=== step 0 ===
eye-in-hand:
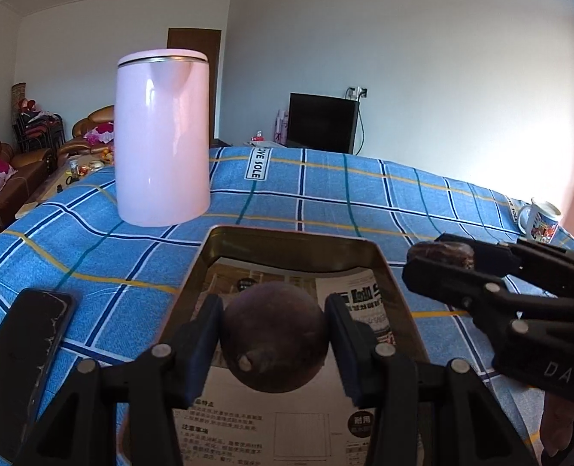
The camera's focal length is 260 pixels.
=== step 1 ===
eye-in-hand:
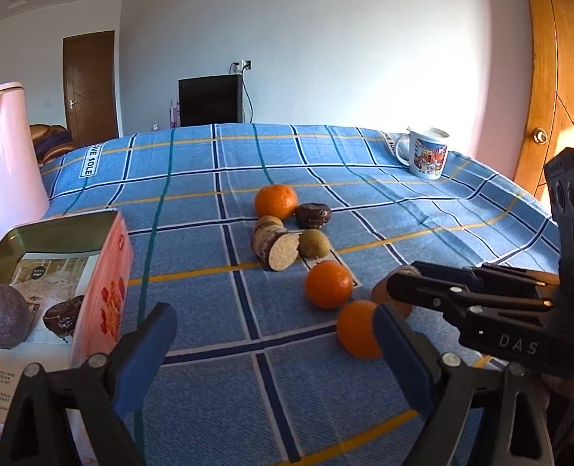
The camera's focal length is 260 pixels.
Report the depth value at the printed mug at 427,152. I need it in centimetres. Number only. 44.6
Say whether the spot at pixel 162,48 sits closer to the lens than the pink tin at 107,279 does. no
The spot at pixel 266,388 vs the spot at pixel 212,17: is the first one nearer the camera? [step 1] yes
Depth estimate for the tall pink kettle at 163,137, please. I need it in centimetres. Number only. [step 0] 25.7
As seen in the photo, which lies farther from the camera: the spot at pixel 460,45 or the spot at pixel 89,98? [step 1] spot at pixel 89,98
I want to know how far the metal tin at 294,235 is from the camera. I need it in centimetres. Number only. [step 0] 22.7
